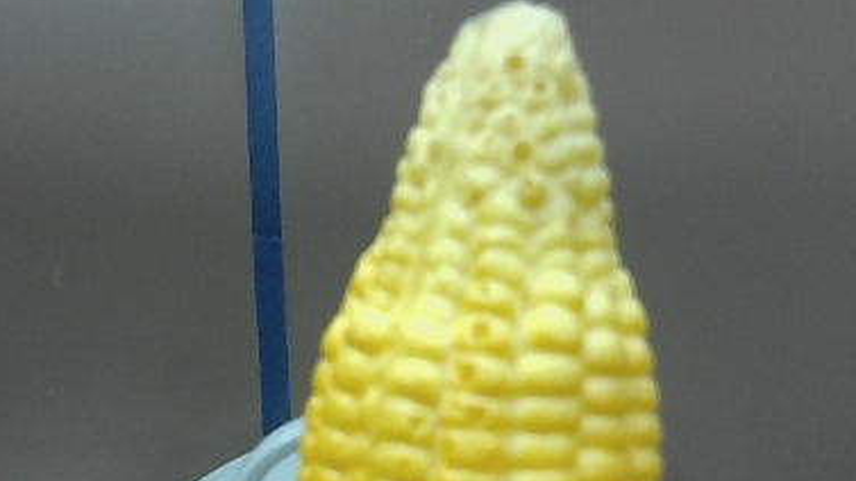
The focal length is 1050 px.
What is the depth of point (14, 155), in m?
0.35
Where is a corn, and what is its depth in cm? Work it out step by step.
Location: (482, 470)
Edge pixels: (307, 409), (655, 409)
Size in pixels = 655 − 307 = 348 px
Actual size ≈ 3.8 cm
Distance = focal length × actual size / size in pixels = 1050 × 3.8 / 348 = 11.5 cm
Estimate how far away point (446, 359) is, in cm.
10.9
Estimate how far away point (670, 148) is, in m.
0.34
